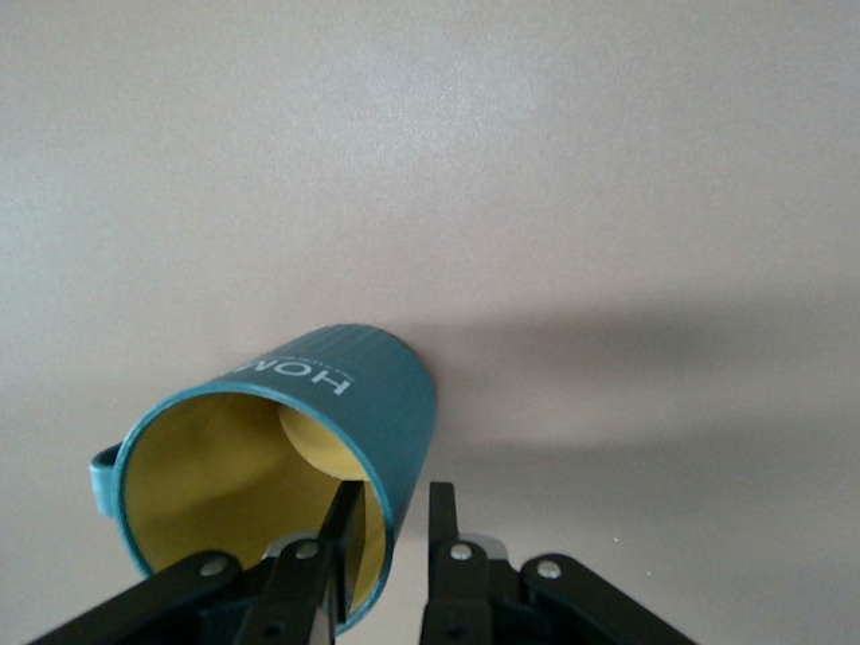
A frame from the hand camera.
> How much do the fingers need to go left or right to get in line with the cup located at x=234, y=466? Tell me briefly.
Close to 7.1 cm left.
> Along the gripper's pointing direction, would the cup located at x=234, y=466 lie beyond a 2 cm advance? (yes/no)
yes
